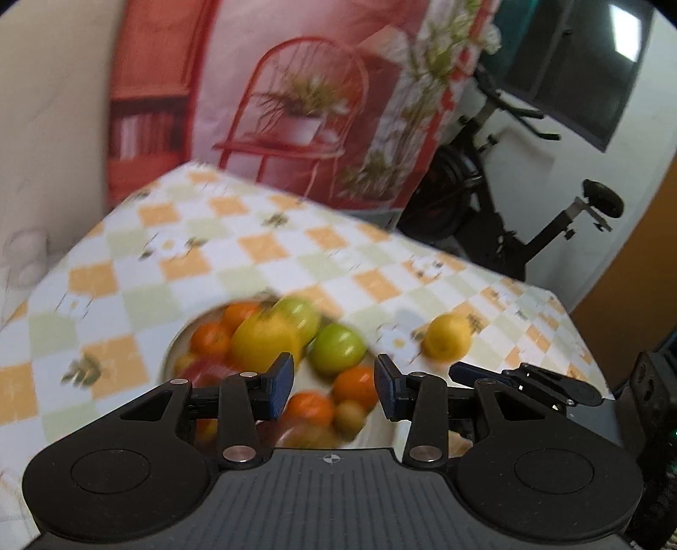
Q: distance between the surface at x=120, y=123 and the surface at x=303, y=209?
Approximately 481mm.
The surface at x=386, y=364 and the surface at x=100, y=187: which one is nearer to the camera?
It looks like the surface at x=386, y=364 is nearer.
camera to the surface at x=270, y=155 distance pls
852mm, roughly.
farther from camera: the surface at x=120, y=123 or the surface at x=298, y=257?
The surface at x=120, y=123 is the farther one.
How far away does the surface at x=204, y=167 sit from the point where this was shot?
533mm from the camera.
the depth at the surface at x=303, y=209?
I'd estimate 521mm.
